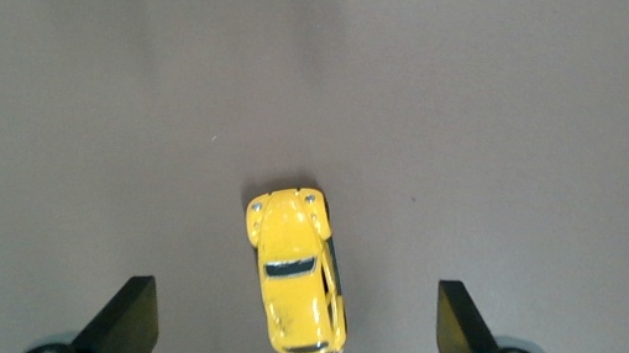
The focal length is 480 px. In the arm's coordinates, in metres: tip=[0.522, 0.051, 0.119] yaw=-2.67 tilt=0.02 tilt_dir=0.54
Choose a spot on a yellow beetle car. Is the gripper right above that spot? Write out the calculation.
Yellow beetle car: at (289, 233)
Spot straight below the gripper: (316, 197)
Offset right in the picture ≈ -0.014 m
Offset up in the picture ≈ -0.017 m
Picture right, in the arm's axes = (cos(yaw), sin(yaw)) = (cos(-2.67), sin(-2.67)) = (-0.891, -0.454)
Picture up, in the arm's axes = (-sin(yaw), cos(yaw)) = (0.454, -0.891)
Move = offset right · picture right + offset up · picture up = -0.014 · (-0.891, -0.454) + (-0.017) · (0.454, -0.891) = (0.005, 0.022) m
New position = tip + move = (0.522, 0.051) + (0.005, 0.022) = (0.527, 0.073) m
Distance to move = √(0.005² + 0.022²) = 0.023 m
Lined up (within 0.02 m)? 0.023 ≥ 0.02, so no
